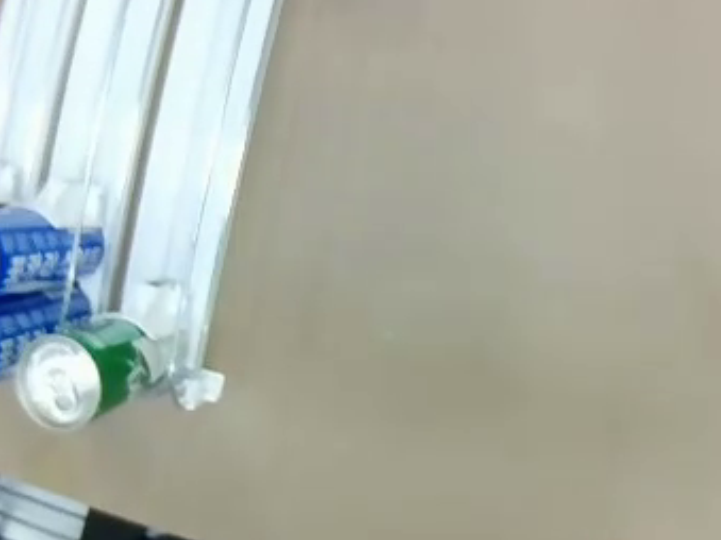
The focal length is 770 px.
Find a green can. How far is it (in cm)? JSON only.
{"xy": [81, 368], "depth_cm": 37.6}
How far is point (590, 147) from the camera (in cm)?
45.8
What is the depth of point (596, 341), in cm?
48.0
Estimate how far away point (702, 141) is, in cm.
44.7
